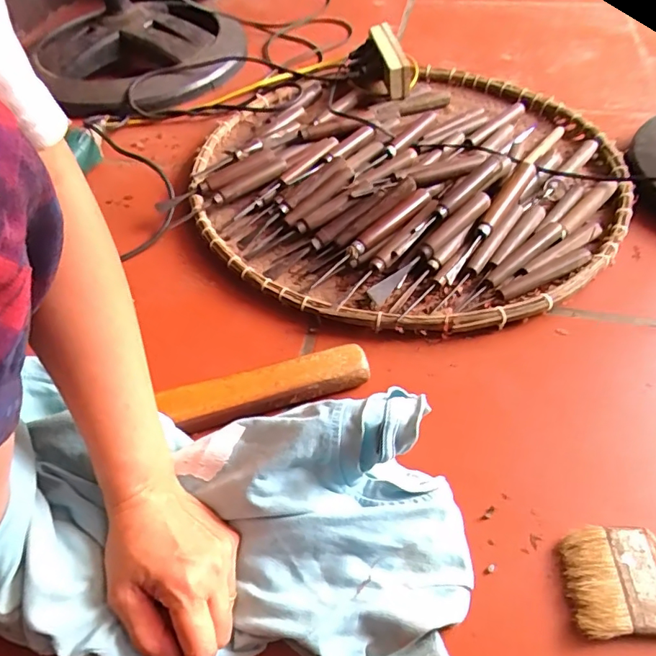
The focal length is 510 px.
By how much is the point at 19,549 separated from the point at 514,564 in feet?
1.09

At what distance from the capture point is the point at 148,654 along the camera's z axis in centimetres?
31.4

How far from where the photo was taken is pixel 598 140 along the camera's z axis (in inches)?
26.44

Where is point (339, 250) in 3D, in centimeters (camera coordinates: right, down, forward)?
(1.3, -8.4, 56.7)

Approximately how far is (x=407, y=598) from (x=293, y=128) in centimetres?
61.3

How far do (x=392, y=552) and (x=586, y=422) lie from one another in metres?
0.22

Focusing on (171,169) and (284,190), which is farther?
(171,169)

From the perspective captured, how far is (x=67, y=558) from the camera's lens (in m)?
0.33

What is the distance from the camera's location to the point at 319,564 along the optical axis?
347 mm

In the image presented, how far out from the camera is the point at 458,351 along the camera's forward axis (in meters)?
0.50

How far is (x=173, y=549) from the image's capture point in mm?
318

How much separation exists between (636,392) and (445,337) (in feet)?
0.58

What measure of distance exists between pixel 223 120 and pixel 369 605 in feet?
2.21

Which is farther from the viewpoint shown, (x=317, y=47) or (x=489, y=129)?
(x=317, y=47)

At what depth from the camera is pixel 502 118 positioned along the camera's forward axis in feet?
2.42

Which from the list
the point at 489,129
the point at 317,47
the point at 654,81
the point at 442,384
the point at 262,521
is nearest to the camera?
the point at 262,521

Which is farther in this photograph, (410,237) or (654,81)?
(654,81)

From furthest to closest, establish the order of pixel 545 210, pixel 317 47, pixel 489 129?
pixel 317 47
pixel 489 129
pixel 545 210

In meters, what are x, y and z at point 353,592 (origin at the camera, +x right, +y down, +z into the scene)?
(0.017, 0.173, 0.331)

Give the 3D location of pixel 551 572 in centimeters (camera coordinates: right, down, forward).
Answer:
(16.1, 17.6, 36.6)

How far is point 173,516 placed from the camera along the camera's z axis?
0.34m

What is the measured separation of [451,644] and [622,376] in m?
0.29

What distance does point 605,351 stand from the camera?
49.5 centimetres
